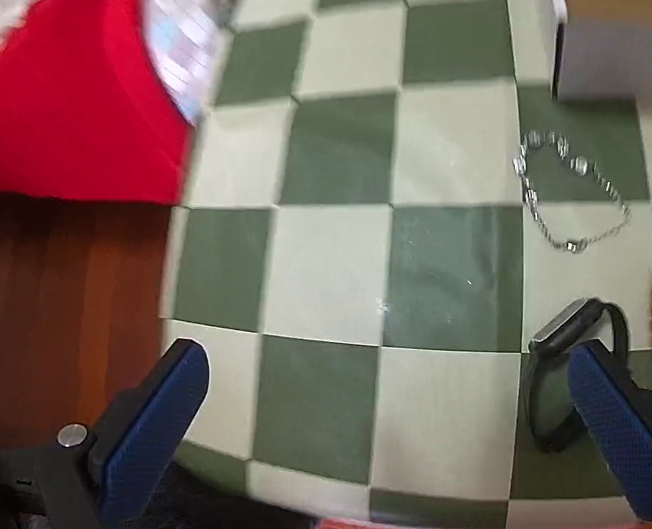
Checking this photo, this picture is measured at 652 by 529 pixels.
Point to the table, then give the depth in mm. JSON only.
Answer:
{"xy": [454, 258], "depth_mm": 230}

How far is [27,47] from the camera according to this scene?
1.376 ft

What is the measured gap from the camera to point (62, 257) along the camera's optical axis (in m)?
1.057

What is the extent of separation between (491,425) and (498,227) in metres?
0.107

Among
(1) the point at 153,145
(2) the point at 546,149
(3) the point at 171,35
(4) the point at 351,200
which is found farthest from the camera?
(1) the point at 153,145

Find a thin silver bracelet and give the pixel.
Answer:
(567, 195)

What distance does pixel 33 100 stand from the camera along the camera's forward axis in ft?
1.505

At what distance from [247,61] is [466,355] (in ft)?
0.884

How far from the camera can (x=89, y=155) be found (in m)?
0.563

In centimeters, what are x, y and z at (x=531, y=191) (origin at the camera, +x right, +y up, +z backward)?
(11.2, 3.9, -21.9)

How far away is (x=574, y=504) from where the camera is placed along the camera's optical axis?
0.178 meters

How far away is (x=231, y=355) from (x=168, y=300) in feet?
0.220

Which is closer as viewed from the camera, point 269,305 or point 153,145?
point 269,305

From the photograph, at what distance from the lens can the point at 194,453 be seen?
0.268 meters

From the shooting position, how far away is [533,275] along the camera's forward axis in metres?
0.211

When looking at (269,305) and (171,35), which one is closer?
(269,305)

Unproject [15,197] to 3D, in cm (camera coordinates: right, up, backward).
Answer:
(-110.4, 19.2, -124.7)

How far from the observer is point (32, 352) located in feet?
3.455

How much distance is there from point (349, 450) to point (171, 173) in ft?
1.434
